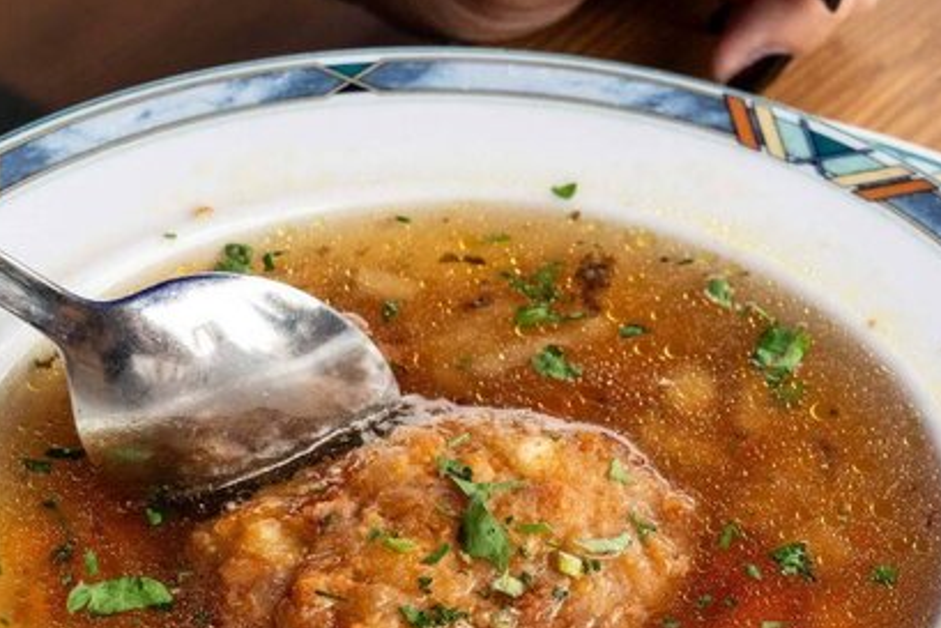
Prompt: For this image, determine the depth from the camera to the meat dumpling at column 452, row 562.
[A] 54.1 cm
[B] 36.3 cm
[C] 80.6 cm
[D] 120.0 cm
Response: [A]

